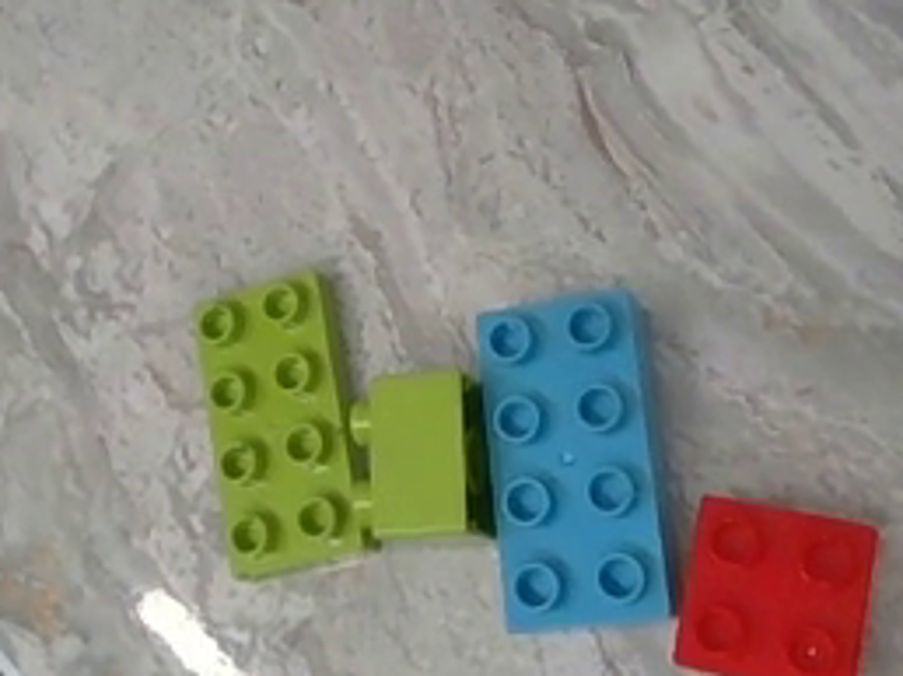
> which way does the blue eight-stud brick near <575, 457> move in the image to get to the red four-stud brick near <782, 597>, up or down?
Down
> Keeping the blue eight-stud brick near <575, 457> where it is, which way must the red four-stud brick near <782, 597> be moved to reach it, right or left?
Left
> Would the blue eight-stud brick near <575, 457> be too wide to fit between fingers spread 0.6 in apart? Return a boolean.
True
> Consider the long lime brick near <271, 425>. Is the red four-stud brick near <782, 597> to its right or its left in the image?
Right
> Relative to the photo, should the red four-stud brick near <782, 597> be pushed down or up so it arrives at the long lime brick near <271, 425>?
Up
